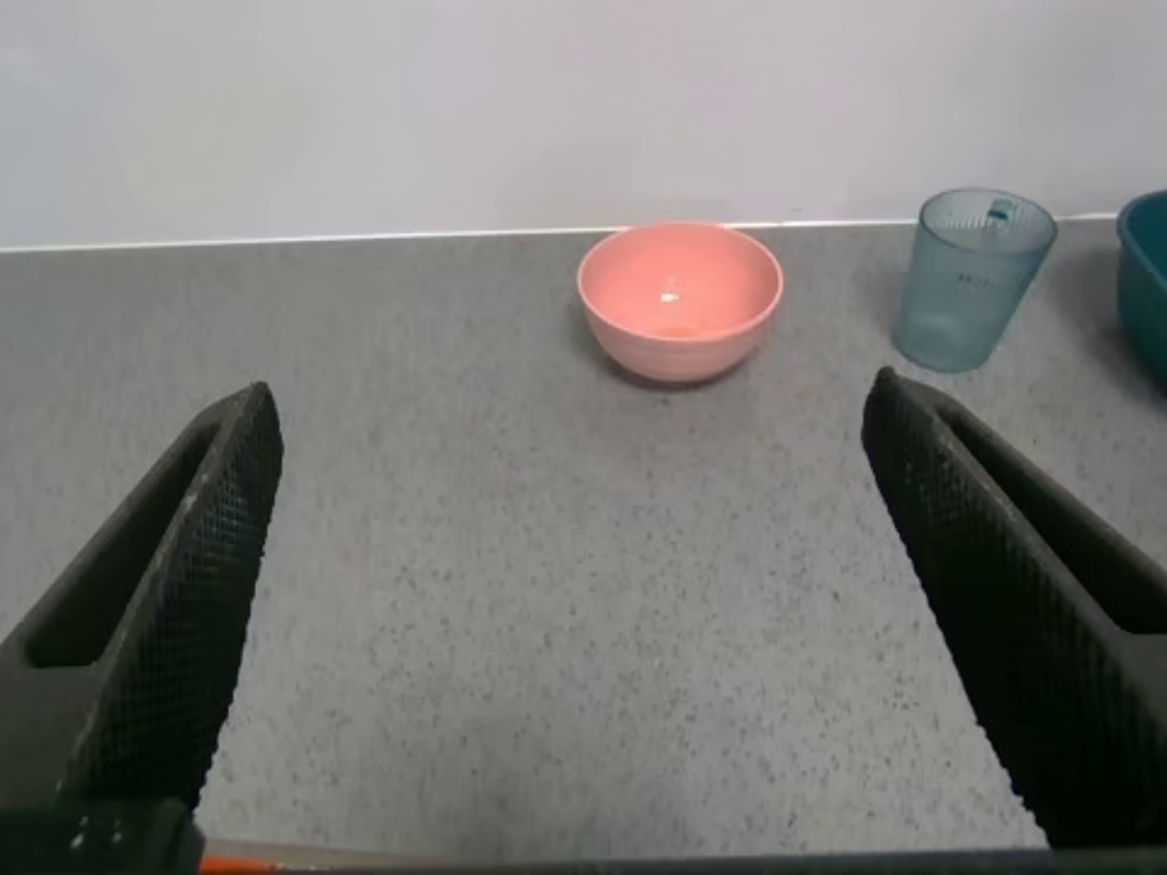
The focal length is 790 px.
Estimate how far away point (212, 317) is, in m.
0.72
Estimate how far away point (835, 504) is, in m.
0.51
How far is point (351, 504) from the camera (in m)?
0.55
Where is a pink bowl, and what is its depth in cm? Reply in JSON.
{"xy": [679, 280], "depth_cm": 63.0}
